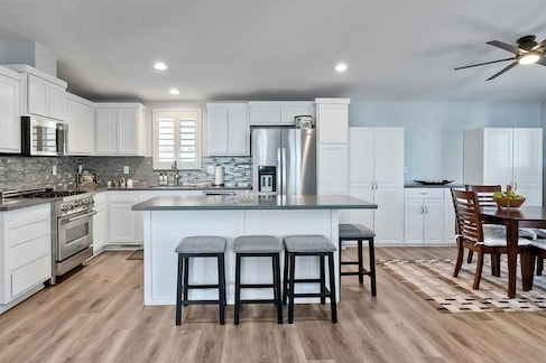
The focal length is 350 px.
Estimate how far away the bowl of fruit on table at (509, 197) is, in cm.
378.3
